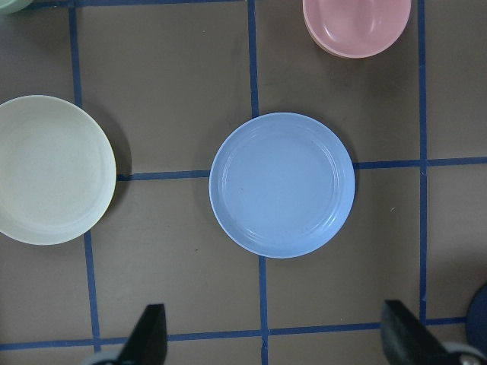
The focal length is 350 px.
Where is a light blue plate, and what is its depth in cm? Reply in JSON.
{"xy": [281, 185], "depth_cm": 50.2}
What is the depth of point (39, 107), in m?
0.469
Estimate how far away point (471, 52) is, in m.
0.499
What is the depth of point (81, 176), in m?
0.491
